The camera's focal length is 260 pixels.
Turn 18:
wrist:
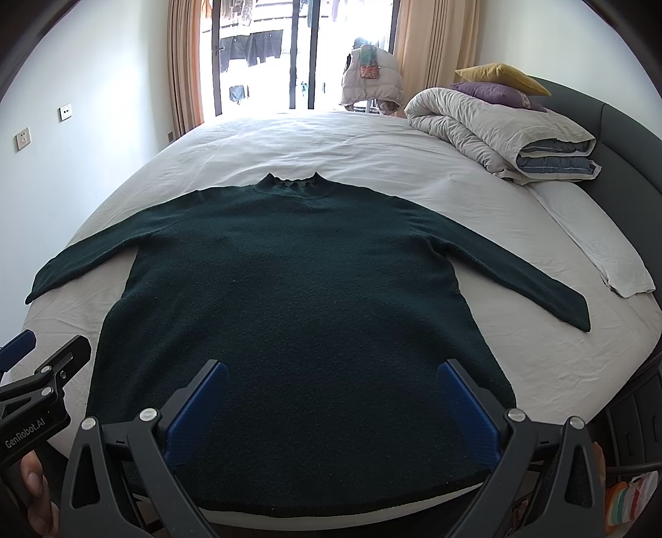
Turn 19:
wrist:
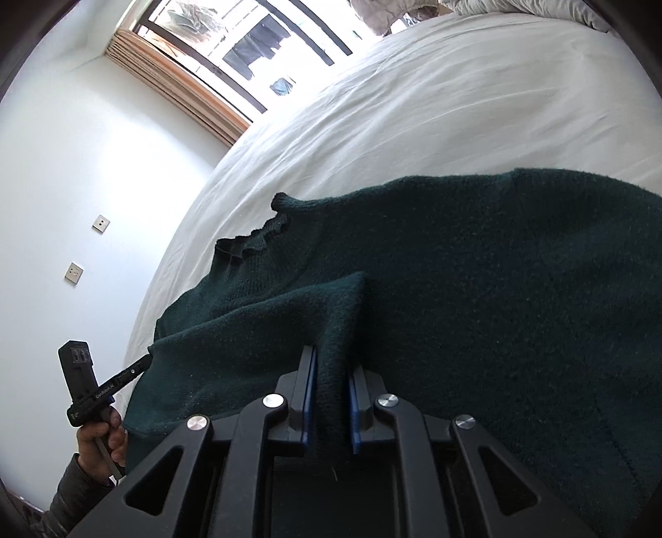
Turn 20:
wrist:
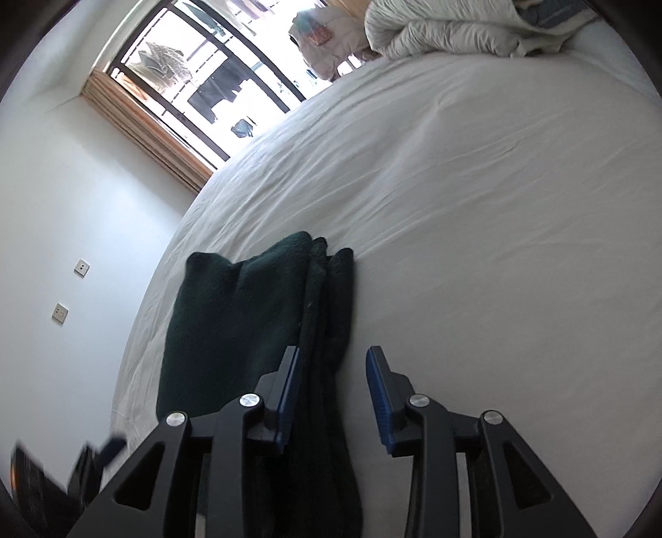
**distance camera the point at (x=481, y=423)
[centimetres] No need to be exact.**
6

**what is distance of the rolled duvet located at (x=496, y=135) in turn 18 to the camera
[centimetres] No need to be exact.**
72

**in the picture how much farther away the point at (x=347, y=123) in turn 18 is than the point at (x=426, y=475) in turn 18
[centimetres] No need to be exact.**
90

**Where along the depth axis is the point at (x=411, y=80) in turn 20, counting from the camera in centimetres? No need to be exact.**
42

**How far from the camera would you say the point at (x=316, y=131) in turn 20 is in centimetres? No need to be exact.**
54

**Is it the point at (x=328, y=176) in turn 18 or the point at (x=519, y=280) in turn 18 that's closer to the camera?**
point at (x=519, y=280) in turn 18

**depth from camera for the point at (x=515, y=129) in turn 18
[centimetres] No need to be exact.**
64

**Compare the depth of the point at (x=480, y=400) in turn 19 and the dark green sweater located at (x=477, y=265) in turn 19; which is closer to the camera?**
point at (x=480, y=400) in turn 19

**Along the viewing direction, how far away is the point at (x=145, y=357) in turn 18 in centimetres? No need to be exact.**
23

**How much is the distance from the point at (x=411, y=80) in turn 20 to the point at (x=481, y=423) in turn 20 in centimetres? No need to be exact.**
65

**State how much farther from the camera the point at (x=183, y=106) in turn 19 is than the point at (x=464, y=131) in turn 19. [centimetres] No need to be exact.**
135

